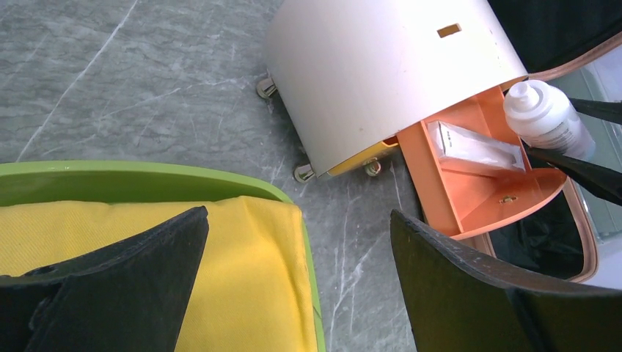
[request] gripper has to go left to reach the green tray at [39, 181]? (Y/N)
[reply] Y
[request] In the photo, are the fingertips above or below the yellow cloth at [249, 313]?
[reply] above
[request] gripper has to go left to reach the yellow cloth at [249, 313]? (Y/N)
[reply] Y
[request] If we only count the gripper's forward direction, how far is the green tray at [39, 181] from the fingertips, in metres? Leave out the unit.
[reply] 0.049
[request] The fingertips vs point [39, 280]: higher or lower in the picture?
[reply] higher
